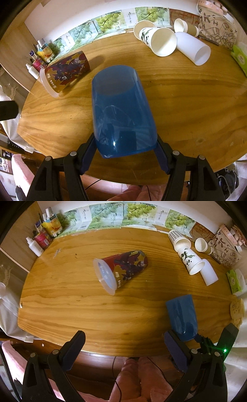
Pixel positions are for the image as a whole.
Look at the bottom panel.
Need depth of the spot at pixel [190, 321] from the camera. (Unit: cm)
17.3

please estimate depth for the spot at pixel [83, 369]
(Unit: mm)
829

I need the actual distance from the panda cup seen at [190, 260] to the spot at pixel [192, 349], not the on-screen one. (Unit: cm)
26.5

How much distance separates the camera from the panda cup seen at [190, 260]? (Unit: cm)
21.1

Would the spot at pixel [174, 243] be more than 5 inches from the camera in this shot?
yep

